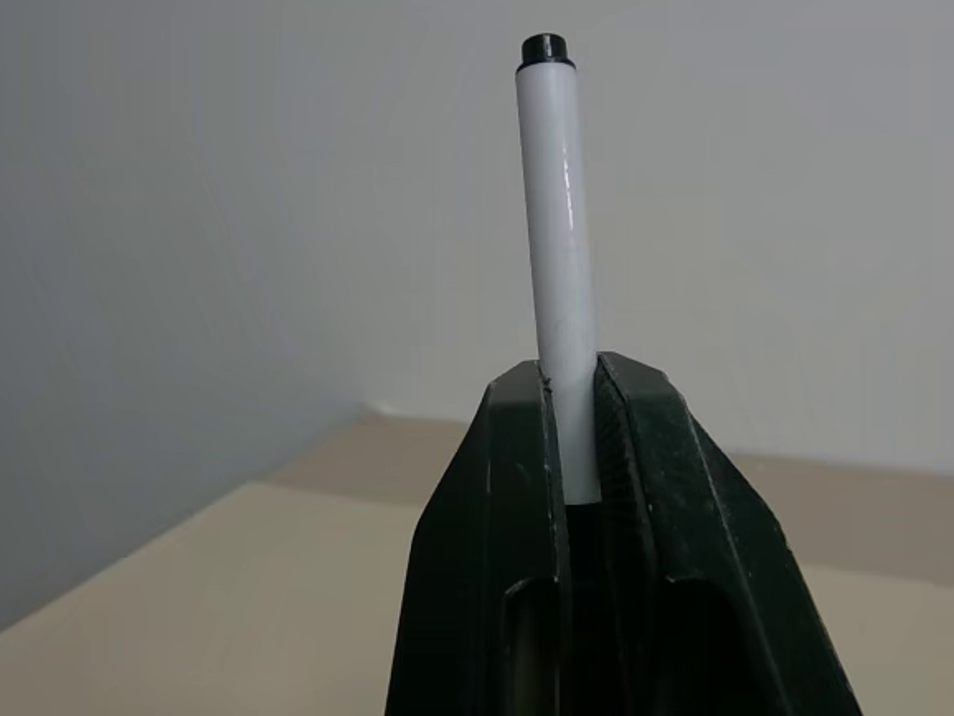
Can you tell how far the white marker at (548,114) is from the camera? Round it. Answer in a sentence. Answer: The range from the camera to the white marker at (548,114) is 0.09 m.
